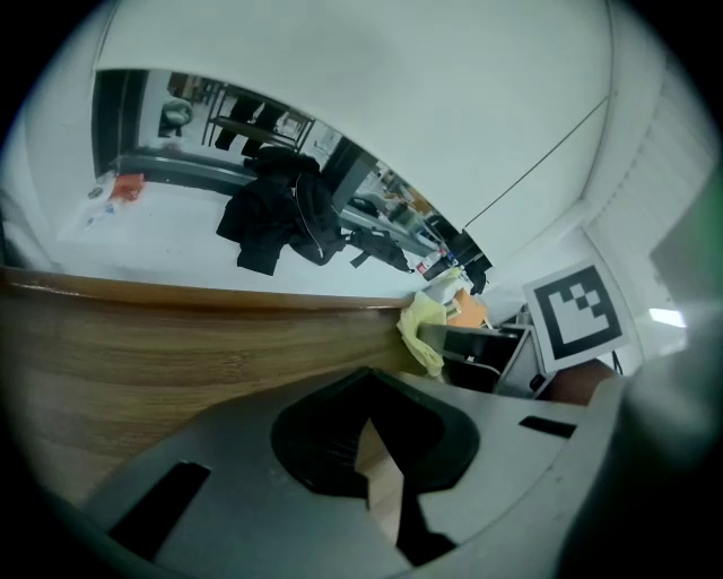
The cloth at (426,309) appears at a camera distance of 20.7cm.
Between pixel (498,198) and pixel (400,314), the nearer to the camera turns out to be pixel (400,314).
By my estimate, pixel (244,209) is 40.6cm from the camera.
In terms of distance to the camera, between pixel (243,249) and pixel (229,160) the larger belongs to pixel (229,160).
The range from the camera to pixel (437,186) is 65.2cm.
Measured from the camera, pixel (241,251) is 40.4cm away.
